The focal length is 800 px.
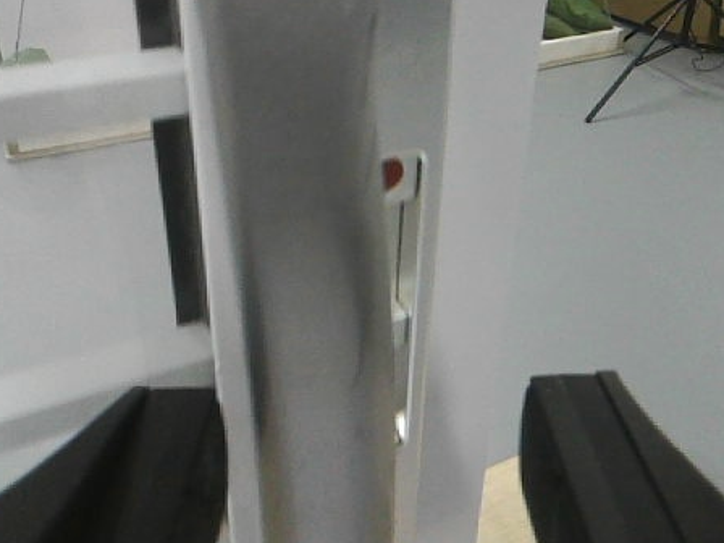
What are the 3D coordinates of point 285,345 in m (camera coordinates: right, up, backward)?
(-0.012, -0.012, -0.127)

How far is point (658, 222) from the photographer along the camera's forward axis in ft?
6.54

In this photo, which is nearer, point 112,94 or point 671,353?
point 112,94

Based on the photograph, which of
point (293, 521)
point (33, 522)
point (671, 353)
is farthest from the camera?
point (671, 353)

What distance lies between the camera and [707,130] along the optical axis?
8.128 ft

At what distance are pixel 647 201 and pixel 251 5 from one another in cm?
213.7

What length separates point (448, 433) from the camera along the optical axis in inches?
11.47

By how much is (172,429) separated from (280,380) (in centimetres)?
3.2

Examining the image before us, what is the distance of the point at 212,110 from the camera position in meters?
0.12

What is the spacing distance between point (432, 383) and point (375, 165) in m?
0.17

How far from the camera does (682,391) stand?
4.836ft

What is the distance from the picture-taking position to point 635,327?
1.64 meters

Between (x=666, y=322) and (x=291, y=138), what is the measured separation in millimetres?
1669

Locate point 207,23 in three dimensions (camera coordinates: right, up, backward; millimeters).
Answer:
(-21, 33, -106)

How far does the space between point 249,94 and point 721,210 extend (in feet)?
7.05

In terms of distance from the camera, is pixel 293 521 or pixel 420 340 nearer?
pixel 293 521

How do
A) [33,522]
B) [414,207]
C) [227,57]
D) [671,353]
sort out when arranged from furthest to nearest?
[671,353]
[414,207]
[227,57]
[33,522]

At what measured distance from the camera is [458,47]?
213 millimetres

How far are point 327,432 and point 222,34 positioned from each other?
0.07 metres

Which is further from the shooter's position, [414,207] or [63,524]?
[414,207]

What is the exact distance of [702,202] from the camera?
6.835 ft

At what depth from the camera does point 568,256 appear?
1.86 metres

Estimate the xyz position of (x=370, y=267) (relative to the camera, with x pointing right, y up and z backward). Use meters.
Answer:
(0.002, 0.001, -0.129)
